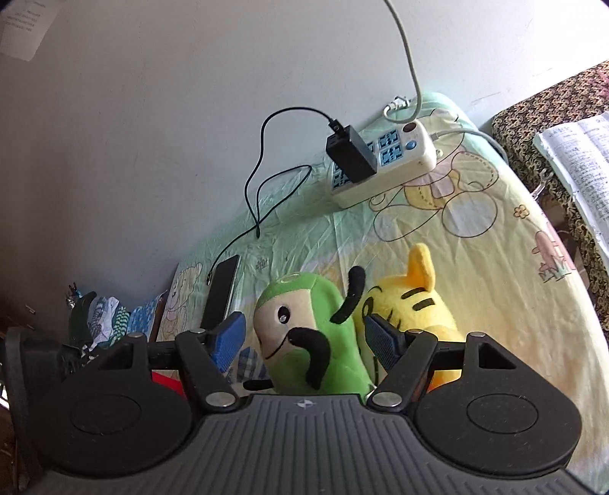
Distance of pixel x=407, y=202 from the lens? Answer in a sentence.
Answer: I'd say 13.5 inches.
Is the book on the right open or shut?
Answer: The book is open, with its written pages showing.
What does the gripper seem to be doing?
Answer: It seems to be reaching for the soft toys on the printed cloth.
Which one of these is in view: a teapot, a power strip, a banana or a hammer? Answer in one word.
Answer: Strip
